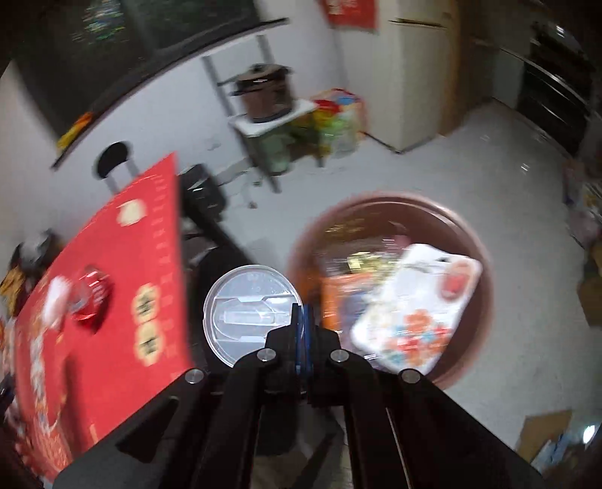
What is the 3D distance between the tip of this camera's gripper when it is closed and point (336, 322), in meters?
0.175

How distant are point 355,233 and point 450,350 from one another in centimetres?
20.0

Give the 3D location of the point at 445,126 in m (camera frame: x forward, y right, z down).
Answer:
(1.247, 1.052, -0.890)

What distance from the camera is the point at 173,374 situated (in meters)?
0.199

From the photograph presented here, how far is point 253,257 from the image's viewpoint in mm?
1145

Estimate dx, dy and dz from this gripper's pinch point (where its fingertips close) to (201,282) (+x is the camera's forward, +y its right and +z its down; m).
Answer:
(0.093, -0.102, -0.003)

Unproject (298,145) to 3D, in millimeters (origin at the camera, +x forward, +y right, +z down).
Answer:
(1429, -4, -697)

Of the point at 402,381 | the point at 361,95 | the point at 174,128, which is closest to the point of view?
the point at 402,381

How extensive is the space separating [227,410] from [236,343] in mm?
82

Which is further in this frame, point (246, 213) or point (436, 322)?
point (246, 213)

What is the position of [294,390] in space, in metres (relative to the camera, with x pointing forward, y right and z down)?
(0.068, -0.002, 0.047)

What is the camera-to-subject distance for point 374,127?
131.0 cm

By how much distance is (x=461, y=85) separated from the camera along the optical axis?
3.237 ft

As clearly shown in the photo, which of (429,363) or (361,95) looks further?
(361,95)

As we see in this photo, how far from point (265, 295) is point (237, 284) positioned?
0.021 metres

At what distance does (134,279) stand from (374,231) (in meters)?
0.366

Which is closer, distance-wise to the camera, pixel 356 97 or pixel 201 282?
pixel 201 282

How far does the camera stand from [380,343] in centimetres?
24.4

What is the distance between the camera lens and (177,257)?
0.911 feet

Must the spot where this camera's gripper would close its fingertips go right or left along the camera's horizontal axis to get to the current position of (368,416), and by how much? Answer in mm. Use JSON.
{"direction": "right", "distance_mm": 18}

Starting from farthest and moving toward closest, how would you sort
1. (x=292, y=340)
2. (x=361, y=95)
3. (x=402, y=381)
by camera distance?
(x=361, y=95)
(x=292, y=340)
(x=402, y=381)

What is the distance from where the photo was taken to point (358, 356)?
0.079 metres

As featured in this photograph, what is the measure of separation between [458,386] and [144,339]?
1.014 meters

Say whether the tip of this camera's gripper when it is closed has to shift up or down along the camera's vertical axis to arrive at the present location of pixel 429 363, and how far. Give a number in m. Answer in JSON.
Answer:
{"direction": "down", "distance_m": 0.084}

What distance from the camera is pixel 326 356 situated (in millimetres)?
83

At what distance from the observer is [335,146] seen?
4.325 feet

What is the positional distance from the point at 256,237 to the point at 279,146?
0.553 meters
